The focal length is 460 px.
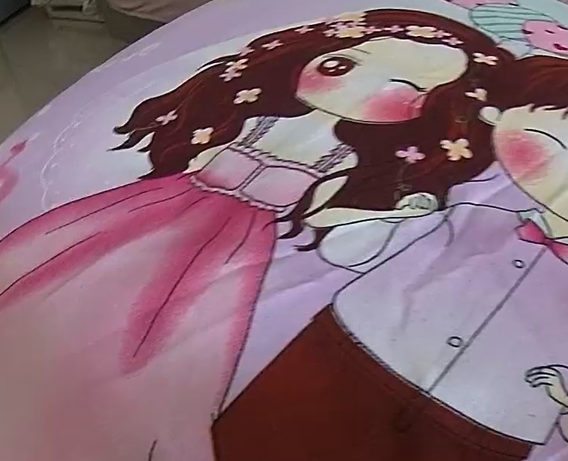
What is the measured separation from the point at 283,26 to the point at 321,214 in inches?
6.47

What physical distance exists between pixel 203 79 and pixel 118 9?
37.03 inches

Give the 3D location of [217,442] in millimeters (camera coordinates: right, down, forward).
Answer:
(-22, 62, 128)

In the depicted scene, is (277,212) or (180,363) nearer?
(180,363)

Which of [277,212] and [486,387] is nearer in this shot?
[486,387]

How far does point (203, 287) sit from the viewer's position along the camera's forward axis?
163 mm

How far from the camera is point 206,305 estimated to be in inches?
6.21

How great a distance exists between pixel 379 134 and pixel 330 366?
0.362 ft

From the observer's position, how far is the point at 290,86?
234 millimetres

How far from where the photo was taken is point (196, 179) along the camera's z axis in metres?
0.206

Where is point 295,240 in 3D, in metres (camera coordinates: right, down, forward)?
(0.004, 0.004, 0.171)

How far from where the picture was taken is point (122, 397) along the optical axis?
0.467 feet

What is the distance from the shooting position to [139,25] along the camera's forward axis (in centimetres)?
97.0

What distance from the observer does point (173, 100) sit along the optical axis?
249 mm

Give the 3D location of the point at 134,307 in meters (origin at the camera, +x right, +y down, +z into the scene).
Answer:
(-0.056, 0.025, 0.164)

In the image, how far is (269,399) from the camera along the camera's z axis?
134 millimetres

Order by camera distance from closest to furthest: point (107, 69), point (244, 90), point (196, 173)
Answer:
point (196, 173) < point (244, 90) < point (107, 69)

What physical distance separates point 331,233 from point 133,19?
1024 mm

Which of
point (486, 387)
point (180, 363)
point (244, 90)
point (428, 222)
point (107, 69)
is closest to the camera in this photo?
point (486, 387)

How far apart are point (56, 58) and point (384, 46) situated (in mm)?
2149

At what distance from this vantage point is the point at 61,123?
0.879ft

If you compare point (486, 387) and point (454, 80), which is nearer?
point (486, 387)

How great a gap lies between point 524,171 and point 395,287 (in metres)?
0.082
